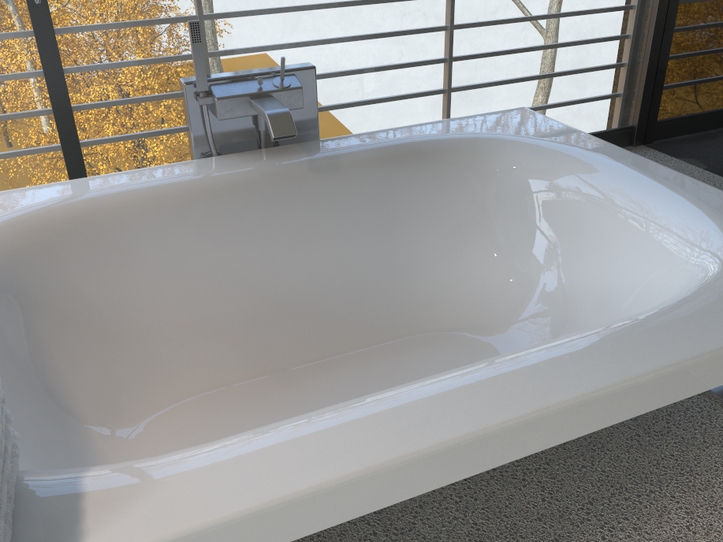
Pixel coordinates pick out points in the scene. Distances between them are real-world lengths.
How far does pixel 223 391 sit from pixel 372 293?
0.52 m

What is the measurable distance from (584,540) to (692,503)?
0.27m

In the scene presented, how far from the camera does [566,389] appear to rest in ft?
3.54

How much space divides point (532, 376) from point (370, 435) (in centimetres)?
29

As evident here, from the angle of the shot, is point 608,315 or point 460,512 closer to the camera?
point 460,512

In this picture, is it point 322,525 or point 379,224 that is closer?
point 322,525

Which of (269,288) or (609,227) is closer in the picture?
(609,227)

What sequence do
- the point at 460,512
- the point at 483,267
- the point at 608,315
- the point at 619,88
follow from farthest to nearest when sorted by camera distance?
the point at 619,88, the point at 483,267, the point at 608,315, the point at 460,512

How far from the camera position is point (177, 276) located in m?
1.88

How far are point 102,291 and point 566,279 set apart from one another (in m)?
1.25

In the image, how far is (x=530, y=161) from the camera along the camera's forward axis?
2.06 metres

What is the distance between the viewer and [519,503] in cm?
153

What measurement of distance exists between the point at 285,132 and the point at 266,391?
69 centimetres

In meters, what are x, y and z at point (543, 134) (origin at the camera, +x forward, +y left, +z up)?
(2.14, -0.56, 0.42)

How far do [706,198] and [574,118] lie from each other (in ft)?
11.5

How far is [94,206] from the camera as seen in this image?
5.89 feet

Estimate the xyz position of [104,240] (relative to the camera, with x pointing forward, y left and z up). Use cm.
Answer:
(180, 66, 8)

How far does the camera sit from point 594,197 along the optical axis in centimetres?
189

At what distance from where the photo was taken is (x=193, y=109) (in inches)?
78.8

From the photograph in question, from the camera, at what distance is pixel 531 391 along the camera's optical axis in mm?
1077

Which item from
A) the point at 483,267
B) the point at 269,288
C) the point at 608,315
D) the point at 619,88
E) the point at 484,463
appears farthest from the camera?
the point at 619,88

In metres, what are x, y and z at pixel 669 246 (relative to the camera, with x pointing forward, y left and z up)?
(1.63, -0.72, 0.06)

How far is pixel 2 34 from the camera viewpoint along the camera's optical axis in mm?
5007
